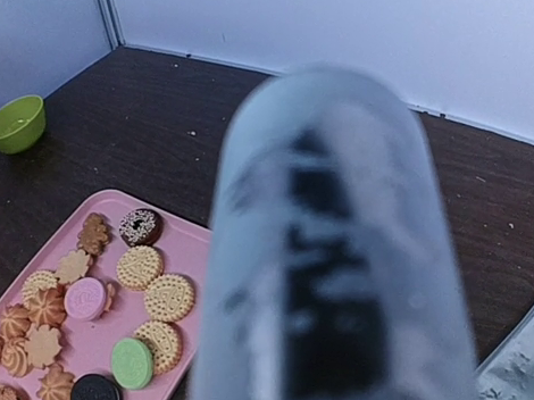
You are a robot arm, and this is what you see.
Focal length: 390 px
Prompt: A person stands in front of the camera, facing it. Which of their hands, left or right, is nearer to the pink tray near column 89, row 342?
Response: right

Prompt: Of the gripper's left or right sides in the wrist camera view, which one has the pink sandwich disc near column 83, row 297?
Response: left

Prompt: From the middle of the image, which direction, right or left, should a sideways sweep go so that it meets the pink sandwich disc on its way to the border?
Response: left

